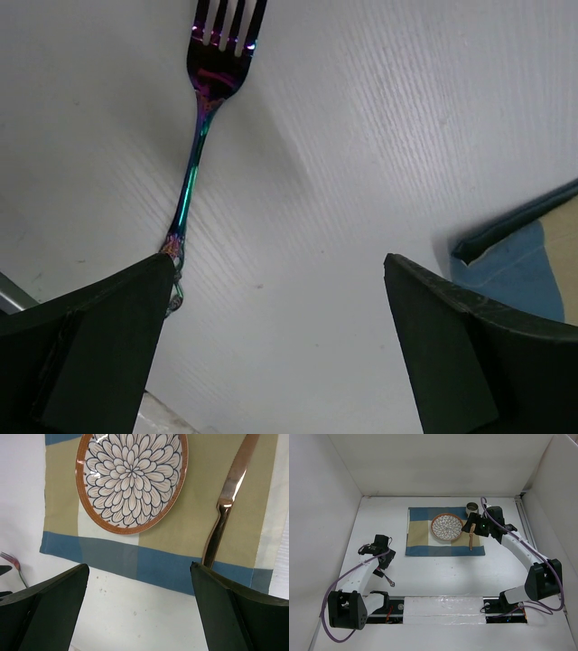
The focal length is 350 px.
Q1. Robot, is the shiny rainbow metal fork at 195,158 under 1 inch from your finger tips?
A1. No.

